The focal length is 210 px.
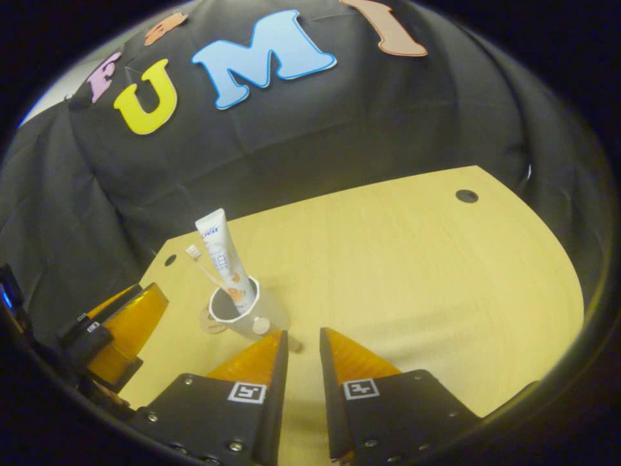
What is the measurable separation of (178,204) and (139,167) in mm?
260

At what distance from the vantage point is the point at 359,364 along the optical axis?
0.089 metres

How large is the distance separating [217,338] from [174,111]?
0.728m

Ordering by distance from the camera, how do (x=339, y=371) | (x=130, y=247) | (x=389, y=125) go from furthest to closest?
(x=130, y=247) > (x=389, y=125) > (x=339, y=371)

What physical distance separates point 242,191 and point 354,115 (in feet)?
1.416

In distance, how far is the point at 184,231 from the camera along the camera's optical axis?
779mm

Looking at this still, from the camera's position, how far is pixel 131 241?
31.34 inches

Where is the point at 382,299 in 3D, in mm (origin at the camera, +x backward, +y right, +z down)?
(-274, 106, 109)

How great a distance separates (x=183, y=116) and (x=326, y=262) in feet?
2.137

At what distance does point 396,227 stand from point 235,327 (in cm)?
33.5

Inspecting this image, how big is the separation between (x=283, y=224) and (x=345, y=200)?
17.5 centimetres

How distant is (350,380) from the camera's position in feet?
0.239

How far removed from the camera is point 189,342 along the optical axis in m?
0.308

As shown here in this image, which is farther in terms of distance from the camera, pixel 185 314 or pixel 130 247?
pixel 130 247

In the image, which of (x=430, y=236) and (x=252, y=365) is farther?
(x=430, y=236)

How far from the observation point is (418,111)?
40.3cm

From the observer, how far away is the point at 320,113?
45.1 centimetres

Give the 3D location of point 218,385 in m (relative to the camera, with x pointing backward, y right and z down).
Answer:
(-0.060, -0.039, 0.076)

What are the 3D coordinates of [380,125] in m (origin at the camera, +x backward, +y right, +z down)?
(-0.450, 0.183, -0.316)

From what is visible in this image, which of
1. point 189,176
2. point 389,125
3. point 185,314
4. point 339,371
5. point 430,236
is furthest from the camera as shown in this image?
point 189,176

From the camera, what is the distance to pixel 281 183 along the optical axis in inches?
23.85

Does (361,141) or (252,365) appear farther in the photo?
(361,141)

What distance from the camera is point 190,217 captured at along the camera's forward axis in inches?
28.56
